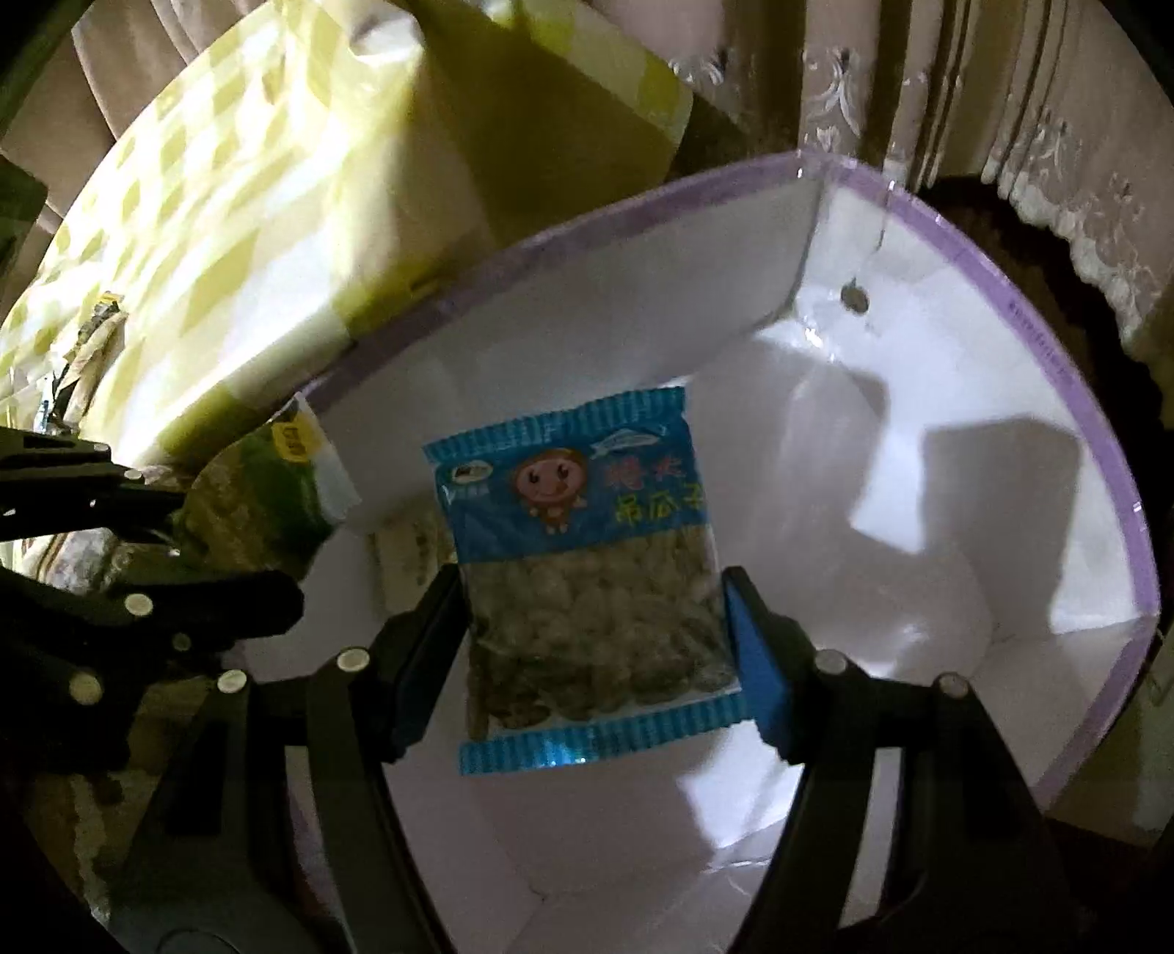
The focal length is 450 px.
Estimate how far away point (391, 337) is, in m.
0.14
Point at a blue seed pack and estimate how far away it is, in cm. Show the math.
Position in the image: (580, 558)
Edges: (468, 599), (714, 560)
Apparent span = sqrt((714 - 468)**2 + (599 - 560)**2) = 249 px
Real span ~ 6.2 cm
Depth = focal length * real span / apparent span = 450 * 6.2 / 249 = 11.2 cm
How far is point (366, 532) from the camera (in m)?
0.23
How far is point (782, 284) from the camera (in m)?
0.22
